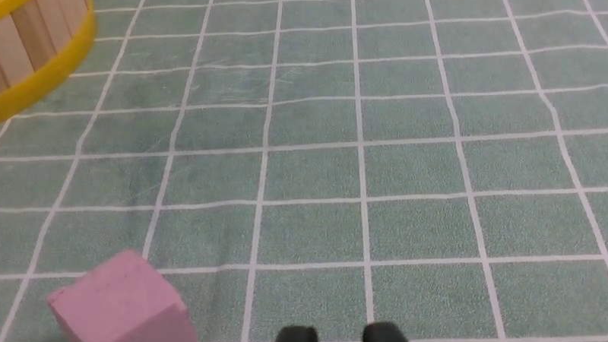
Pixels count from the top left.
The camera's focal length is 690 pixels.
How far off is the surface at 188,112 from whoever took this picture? 377 millimetres
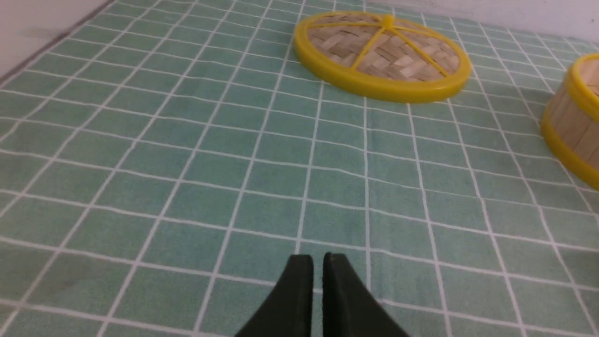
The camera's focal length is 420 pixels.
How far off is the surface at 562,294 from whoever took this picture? 289 millimetres
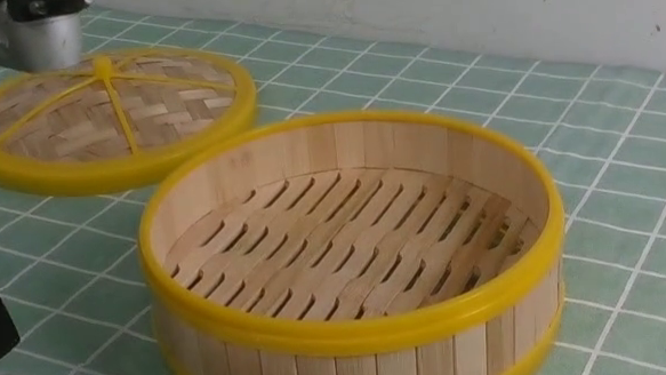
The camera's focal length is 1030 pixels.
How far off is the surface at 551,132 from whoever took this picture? 746 millimetres
